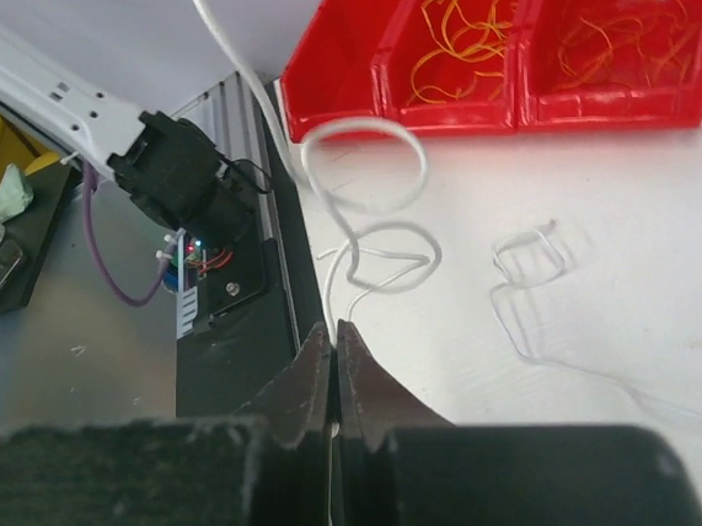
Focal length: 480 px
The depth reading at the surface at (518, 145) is 41.4 centimetres.
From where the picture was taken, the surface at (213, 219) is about 47.2 centimetres away.
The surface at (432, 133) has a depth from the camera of 42.9 centimetres.
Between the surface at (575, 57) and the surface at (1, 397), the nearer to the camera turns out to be the surface at (575, 57).
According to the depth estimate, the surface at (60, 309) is 60.8 centimetres from the camera.
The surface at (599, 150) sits 37.6 centimetres from the camera.
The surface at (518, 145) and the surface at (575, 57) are 9.4 centimetres apart.
